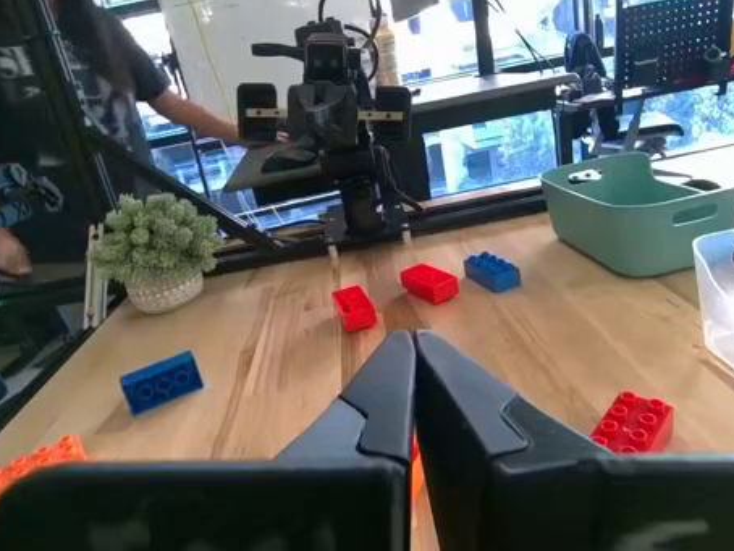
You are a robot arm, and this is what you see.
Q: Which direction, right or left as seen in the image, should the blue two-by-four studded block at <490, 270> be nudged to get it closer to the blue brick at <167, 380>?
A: left
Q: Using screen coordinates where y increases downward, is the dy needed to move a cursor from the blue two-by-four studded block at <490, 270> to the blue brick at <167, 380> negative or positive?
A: positive
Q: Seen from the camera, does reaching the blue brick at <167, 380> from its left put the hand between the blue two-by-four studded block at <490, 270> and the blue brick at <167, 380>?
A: no
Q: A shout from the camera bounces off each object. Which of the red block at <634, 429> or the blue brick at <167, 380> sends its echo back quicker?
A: the red block
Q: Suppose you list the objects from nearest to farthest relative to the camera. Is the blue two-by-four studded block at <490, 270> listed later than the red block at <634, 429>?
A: yes
